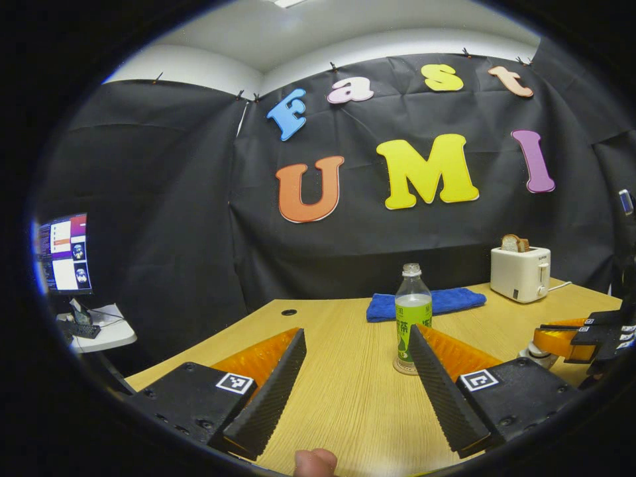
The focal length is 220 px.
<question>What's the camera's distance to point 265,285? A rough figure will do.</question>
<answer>839 mm</answer>
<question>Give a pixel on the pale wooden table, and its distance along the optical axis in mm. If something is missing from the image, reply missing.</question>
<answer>341,397, 220 mm</answer>
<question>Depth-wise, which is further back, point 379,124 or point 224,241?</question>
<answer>Point 224,241</answer>
